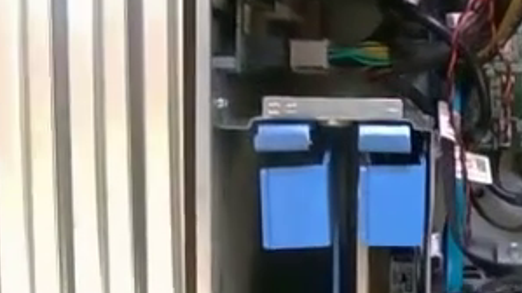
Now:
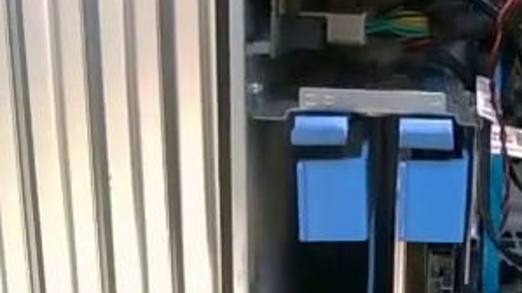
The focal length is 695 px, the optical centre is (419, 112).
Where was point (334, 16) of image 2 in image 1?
[298, 42]
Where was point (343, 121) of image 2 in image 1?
[305, 128]
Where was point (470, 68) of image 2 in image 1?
[431, 98]
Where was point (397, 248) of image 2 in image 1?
[359, 256]
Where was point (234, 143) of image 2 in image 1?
[200, 149]
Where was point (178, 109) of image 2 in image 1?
[146, 151]
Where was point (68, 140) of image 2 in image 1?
[34, 185]
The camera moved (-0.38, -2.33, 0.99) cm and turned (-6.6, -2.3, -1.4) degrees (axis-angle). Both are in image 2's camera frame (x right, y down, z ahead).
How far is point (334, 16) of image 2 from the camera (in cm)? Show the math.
In image 1: (298, 42)
Lens distortion: small
Without the rotation = (298, 42) rotated by (6.6, 2.3, 1.4) degrees = (327, -42)
Parallax in y = -42 - 16 = -58 px
Pixels from centre = -42 - 112 = -154 px
Depth = (focal length * move down - pixels from centre * move ahead) / parallax = (695 * (-2.33) - (-154) * 0.99) / (-58) = (-1619.35 - (-152.46)) / (-58) = -1466.89 / (-58) = 25.3 cm
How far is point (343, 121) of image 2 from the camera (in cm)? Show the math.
In image 1: (305, 128)
Lens distortion: small
Without the rotation = (305, 128) rotated by (6.6, 2.3, 1.4) degrees = (334, 45)
Parallax in y = 45 - 121 = -76 px
Pixels from centre = 45 - 112 = -67 px
Depth = (focal length * move down - pixels from centre * move ahead) / parallax = (695 * (-2.33) - (-67) * 0.99) / (-76) = (-1619.35 - (-66.33)) / (-76) = -1553.02 / (-76) = 20.4 cm
